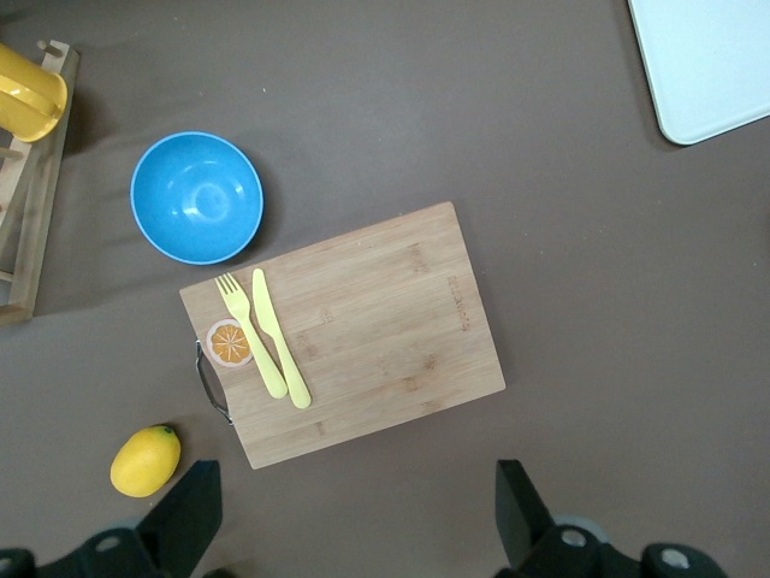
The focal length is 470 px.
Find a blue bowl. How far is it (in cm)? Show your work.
Location: (196, 189)
Opposite edges: (131, 198), (262, 198)
Size in pixels = 262 − 131 = 131 px
Physical size ≈ 13.3 cm
Depth = focal length × physical size ÷ size in pixels = 470 × 13.3 ÷ 131 = 47.7 cm
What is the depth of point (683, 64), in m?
0.531
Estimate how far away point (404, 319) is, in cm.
54.9
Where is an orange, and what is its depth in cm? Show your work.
Location: (229, 348)
Opposite edges: (219, 321), (235, 366)
Size in pixels = √((235 − 219)² + (366 − 321)²) = 48 px
Physical size ≈ 5.6 cm
Depth = focal length × physical size ÷ size in pixels = 470 × 5.6 ÷ 48 = 54.8 cm
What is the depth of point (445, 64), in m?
0.520
